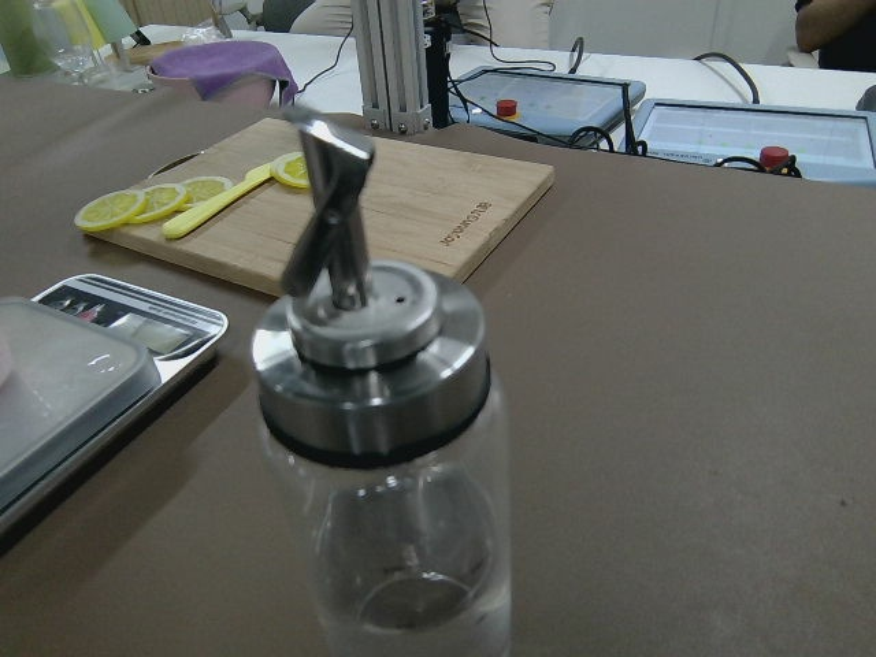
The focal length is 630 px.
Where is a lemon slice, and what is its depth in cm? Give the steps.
Pixel: (111, 211)
Edge pixels: (74, 222), (146, 199)
Apparent span = √((146 - 74)² + (222 - 199)²) = 76 px
True span ≈ 5.8 cm
Distance from the camera = focal length × true span / apparent span = 630 × 5.8 / 76 = 48.1 cm
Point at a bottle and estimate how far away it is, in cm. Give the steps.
Pixel: (385, 431)
Edge pixels: (260, 397), (493, 373)
Apparent span = √((493 - 260)² + (397 - 373)²) = 234 px
True span ≈ 5.8 cm
Distance from the camera = focal length × true span / apparent span = 630 × 5.8 / 234 = 15.6 cm
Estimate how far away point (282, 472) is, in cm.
16.1
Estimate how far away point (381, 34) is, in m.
0.601
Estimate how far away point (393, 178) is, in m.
0.541
